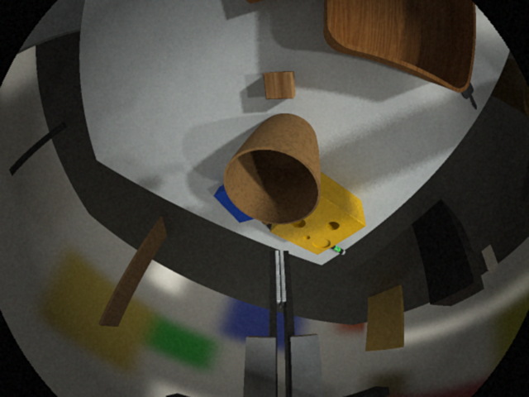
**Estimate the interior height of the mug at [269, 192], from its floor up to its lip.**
About 9.4cm.

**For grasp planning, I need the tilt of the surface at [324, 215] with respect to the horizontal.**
About 0 deg.

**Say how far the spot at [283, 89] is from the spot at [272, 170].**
About 10.9cm.

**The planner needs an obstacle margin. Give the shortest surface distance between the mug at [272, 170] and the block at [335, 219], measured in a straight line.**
About 0.9cm.

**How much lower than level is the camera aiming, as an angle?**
About 44 deg.

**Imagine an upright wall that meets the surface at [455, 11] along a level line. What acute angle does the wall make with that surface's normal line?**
About 90 deg.

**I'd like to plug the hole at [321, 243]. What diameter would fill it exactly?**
About 2.9cm.

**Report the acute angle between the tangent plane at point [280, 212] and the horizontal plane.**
About 90 deg.

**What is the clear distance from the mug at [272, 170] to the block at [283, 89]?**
About 2.1cm.

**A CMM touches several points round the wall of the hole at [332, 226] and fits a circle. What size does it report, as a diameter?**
About 1.8cm.

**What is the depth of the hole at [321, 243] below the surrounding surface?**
About 0.3cm.

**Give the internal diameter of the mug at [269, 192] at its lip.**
About 8.1cm.

